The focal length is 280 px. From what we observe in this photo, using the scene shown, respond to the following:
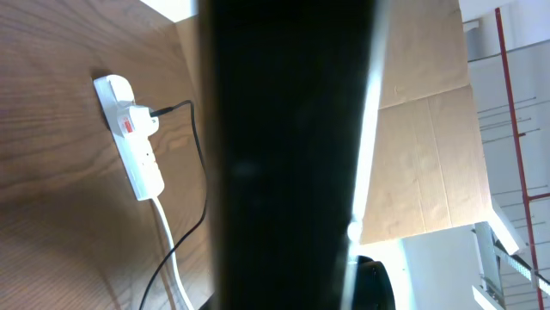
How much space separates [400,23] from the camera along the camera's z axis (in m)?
0.745

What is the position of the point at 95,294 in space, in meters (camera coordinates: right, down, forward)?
(-0.221, 0.170, 0.337)

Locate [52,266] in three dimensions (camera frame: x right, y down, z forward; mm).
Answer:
(-239, 119, 294)

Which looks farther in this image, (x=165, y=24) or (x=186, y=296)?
(x=165, y=24)

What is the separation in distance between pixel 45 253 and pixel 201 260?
1.171 ft

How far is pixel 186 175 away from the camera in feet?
2.141

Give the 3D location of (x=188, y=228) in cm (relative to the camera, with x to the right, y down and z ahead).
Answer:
(-19.0, 15.8, 60.0)

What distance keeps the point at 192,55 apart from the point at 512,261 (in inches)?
139.07

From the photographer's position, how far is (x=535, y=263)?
8.882ft

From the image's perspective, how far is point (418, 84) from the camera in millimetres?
770

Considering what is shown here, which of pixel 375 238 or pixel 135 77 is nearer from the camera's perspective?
pixel 135 77

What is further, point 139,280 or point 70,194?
point 139,280

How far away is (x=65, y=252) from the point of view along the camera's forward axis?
0.312m

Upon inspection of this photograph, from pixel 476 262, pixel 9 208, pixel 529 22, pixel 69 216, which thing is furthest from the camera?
pixel 476 262

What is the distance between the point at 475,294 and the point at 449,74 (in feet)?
12.504

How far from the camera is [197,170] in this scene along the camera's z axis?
0.715 m

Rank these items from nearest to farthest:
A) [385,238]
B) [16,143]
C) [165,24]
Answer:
[16,143] < [165,24] < [385,238]

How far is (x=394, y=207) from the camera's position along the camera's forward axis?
2.774 feet

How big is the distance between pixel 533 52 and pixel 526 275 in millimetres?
2127

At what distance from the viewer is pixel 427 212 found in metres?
0.833

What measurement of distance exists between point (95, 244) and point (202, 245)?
30.1cm

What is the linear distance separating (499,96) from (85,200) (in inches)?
134.79

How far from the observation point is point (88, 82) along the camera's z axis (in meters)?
0.413
